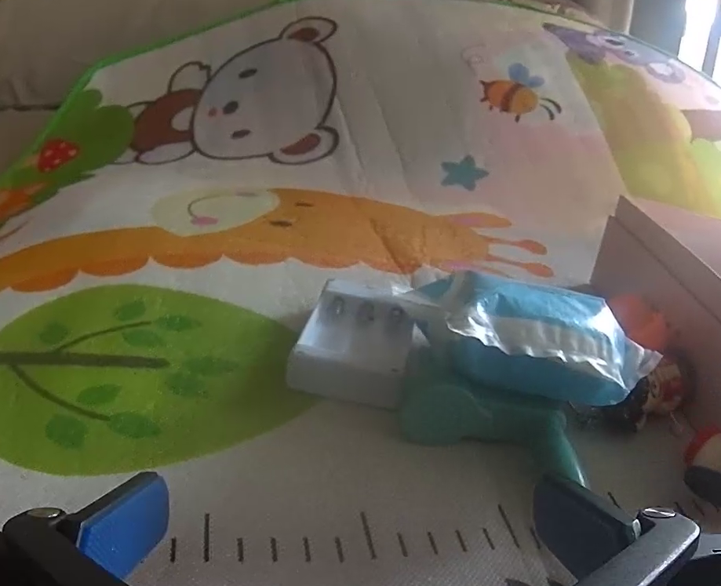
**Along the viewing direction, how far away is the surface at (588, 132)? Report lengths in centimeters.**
54.2 centimeters.

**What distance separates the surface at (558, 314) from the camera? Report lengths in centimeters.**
19.4 centimeters.

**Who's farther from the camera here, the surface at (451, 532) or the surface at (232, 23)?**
The surface at (232, 23).

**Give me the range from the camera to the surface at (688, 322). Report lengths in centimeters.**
26.6 centimeters.

